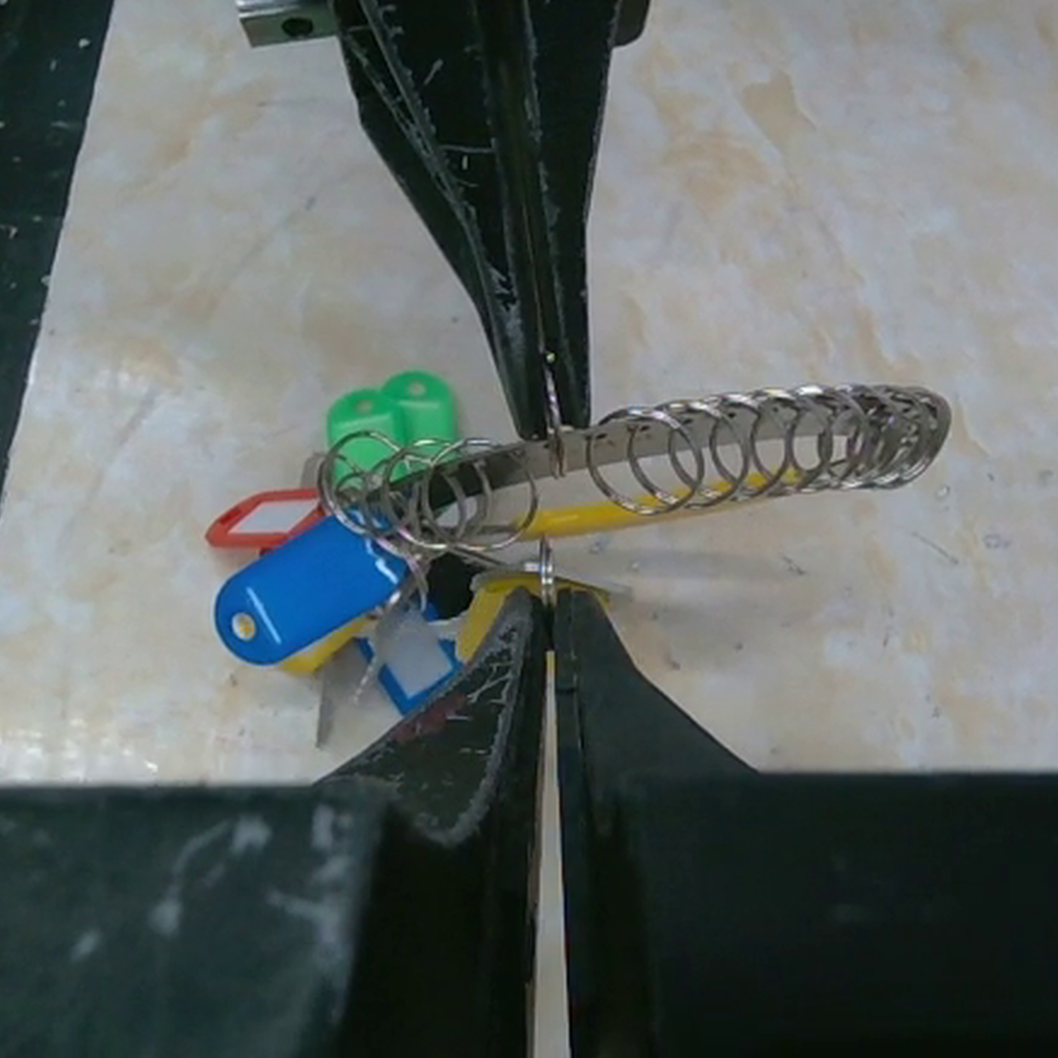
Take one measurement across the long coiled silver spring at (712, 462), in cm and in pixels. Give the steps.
True size ≈ 13.2 cm
Opposite edges: (323, 504), (946, 437)
Apparent size = sqrt((946 - 323)^2 + (504 - 437)^2) = 627 px
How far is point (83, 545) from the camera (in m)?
0.250
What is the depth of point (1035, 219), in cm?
39.6
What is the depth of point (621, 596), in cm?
28.5
